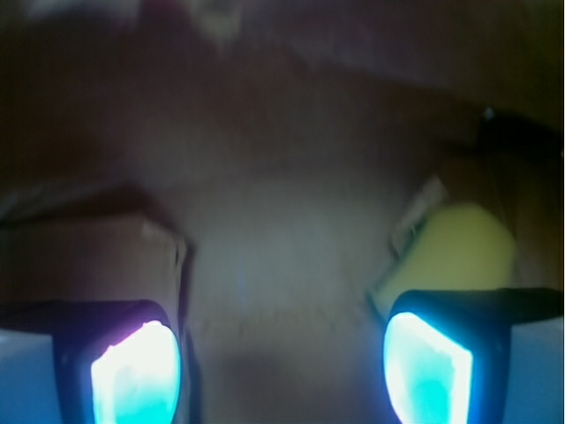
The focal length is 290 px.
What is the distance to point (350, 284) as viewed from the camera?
0.130 m

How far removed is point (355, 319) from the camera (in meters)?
0.127

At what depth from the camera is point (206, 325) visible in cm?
12.9

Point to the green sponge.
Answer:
(459, 251)

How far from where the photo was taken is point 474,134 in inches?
5.20

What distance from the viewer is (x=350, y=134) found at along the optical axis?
5.50 inches

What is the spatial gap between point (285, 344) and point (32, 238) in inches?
5.32

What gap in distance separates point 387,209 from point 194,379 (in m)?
0.115

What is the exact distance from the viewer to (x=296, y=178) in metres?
0.140

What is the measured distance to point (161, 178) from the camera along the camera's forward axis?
0.462 feet

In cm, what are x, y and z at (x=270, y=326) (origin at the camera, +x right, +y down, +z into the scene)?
(0.1, 4.9, 12.9)

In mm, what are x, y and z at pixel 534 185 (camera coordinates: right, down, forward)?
(122, -14, 123)

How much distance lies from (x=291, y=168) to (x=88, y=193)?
0.102 m

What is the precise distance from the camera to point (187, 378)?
12.3cm

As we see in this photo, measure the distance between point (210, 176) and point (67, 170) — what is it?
7.6 cm
